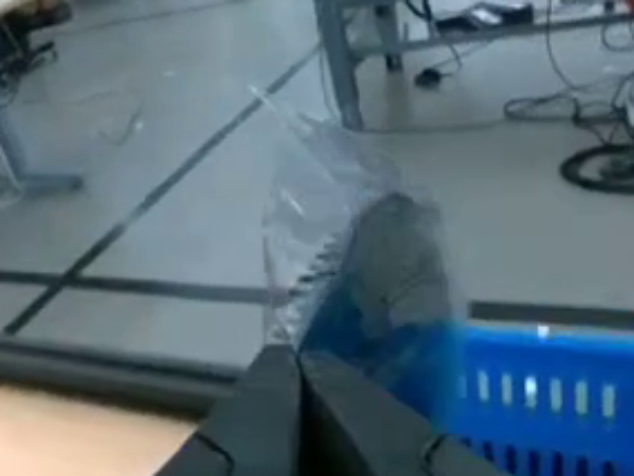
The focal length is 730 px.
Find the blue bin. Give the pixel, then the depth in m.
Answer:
(574, 427), 0.229 m

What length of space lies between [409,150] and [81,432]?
2.049 m

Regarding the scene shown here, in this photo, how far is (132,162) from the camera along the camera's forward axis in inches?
112.88

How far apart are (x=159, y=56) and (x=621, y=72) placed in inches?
97.53

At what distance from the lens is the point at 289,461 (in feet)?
0.228

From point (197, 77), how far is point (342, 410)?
12.081 ft

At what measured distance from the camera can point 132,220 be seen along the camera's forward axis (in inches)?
94.29

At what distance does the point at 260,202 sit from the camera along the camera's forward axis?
2301 mm

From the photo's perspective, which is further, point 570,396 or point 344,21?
point 344,21

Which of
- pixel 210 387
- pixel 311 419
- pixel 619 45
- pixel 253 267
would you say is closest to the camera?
pixel 311 419

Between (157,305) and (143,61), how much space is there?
249.8 cm

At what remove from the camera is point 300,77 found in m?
3.290

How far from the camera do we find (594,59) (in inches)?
100.84

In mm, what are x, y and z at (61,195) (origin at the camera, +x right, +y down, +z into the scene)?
(-998, -166, 2732)

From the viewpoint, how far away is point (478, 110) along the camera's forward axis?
2.444m

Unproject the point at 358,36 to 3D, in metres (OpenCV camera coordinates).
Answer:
(0.133, -0.689, 2.541)

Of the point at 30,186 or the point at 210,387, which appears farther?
the point at 30,186

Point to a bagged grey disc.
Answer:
(382, 269)

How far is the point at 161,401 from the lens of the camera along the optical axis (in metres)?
0.320
